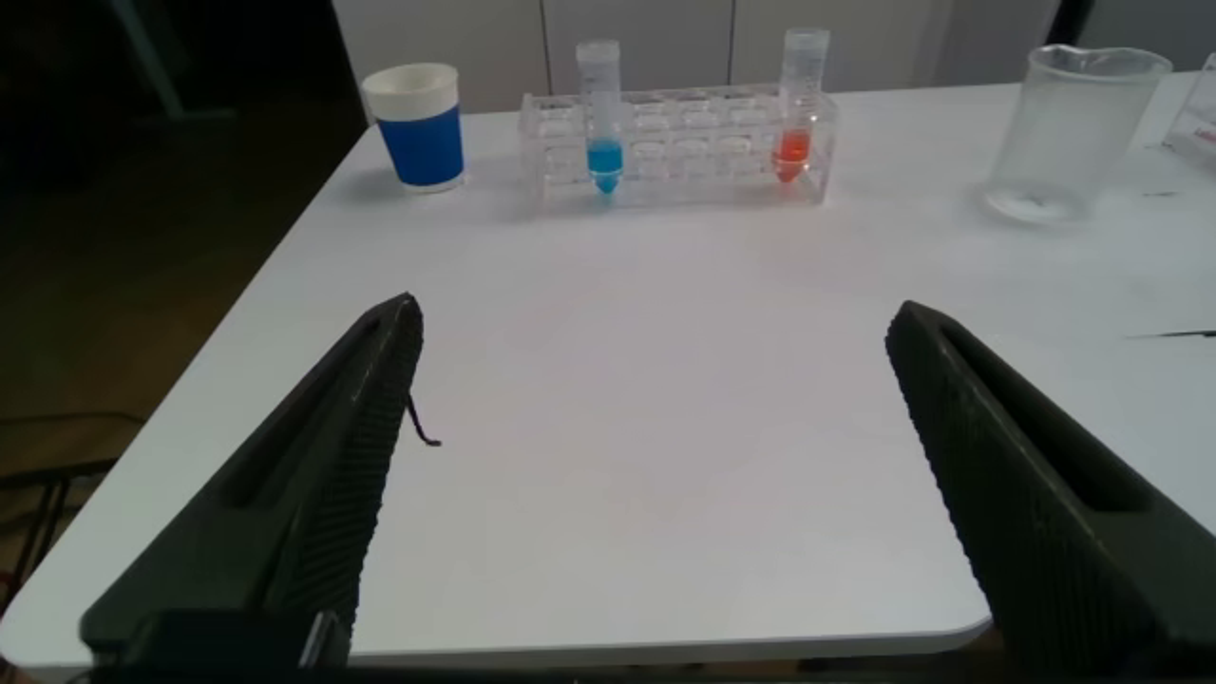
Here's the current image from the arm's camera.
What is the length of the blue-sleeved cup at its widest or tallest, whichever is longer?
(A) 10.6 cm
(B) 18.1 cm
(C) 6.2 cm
(A)
